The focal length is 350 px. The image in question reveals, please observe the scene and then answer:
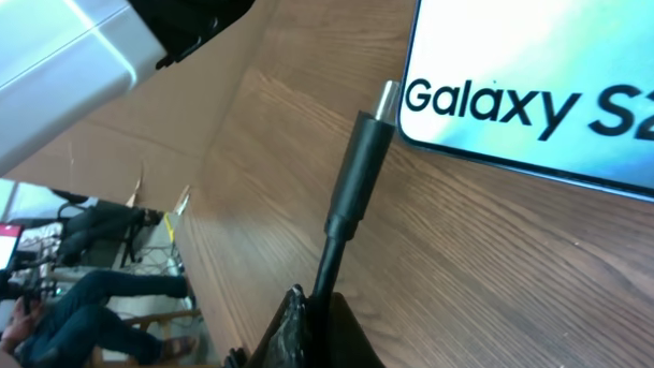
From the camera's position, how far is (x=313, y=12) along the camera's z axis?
0.607 meters

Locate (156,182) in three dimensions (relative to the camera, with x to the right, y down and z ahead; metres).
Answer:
(-0.371, -0.002, 0.752)

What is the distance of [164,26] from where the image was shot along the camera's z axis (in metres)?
0.143

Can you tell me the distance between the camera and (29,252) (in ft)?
7.301

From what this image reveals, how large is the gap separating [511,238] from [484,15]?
0.254 m

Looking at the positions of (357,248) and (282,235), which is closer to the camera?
(357,248)

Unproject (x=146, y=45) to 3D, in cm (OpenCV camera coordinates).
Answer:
(-7.4, -5.7, 14.1)

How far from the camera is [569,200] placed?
0.265 m

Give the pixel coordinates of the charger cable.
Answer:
[325,271]

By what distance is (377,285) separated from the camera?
372mm

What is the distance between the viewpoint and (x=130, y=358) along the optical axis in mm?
1766

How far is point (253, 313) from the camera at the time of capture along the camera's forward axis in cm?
51.4

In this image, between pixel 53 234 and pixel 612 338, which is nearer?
pixel 612 338

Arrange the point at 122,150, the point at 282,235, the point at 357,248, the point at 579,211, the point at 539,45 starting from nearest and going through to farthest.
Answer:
the point at 539,45 → the point at 579,211 → the point at 357,248 → the point at 282,235 → the point at 122,150

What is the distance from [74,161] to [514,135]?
0.771m

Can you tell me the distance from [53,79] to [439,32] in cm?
14.1

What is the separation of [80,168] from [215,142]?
25.9 cm

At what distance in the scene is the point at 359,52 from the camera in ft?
1.603
